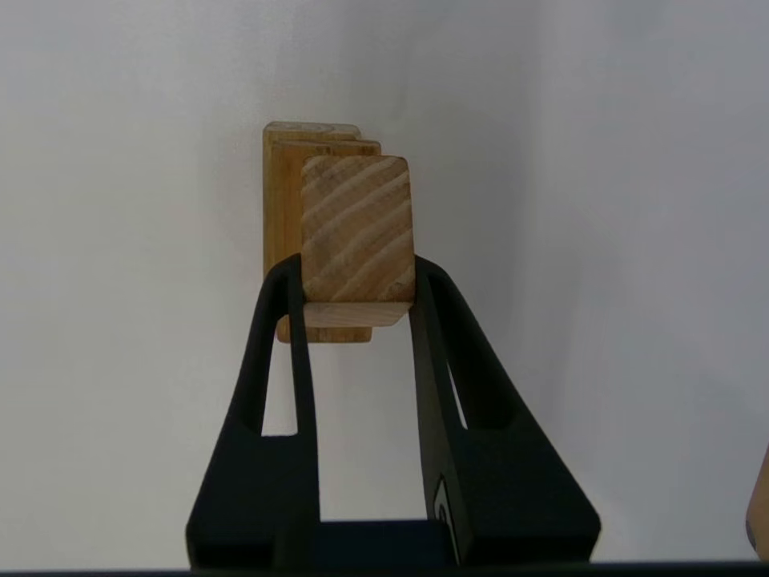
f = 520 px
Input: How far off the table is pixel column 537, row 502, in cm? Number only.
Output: 13.3
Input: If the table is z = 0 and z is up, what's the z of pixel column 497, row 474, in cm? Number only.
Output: 12.8
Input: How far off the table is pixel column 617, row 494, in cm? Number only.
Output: 0.0
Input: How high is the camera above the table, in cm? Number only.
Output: 18.6
